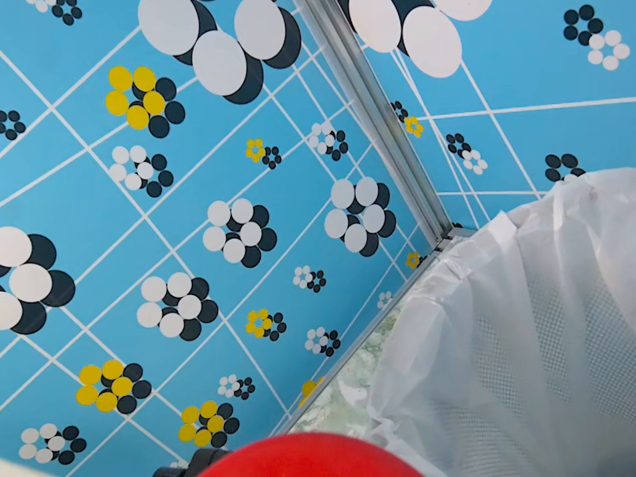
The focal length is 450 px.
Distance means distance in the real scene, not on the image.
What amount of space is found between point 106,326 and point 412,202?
1.803 ft

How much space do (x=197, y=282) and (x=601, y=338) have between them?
19.93 inches

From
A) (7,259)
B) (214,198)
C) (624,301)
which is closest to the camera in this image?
(624,301)

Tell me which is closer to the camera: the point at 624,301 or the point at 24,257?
the point at 624,301

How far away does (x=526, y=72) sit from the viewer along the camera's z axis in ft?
1.829

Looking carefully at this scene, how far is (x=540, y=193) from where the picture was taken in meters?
0.661

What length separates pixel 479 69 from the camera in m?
0.600

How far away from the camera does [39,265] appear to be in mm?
552

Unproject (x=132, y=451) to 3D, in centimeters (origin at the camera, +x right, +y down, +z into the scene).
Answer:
(-28.1, 30.3, 63.4)

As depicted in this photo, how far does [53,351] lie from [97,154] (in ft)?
0.825

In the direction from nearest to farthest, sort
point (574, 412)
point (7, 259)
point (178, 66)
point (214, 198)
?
point (574, 412) → point (7, 259) → point (178, 66) → point (214, 198)

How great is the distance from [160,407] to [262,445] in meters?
0.649

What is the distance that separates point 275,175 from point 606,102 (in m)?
0.419

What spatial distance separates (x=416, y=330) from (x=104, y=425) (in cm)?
53.4

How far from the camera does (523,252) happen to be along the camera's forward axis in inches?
12.13

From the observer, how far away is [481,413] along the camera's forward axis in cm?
31.9

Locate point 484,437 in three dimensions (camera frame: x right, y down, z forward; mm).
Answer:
(122, 138, 324)

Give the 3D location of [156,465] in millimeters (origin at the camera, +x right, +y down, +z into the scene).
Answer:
(-254, 335, 656)

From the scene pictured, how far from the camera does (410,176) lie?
803 mm

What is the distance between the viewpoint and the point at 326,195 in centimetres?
75.5

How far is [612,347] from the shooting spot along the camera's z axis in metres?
0.328

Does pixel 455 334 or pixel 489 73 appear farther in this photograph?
pixel 489 73

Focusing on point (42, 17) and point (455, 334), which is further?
point (42, 17)
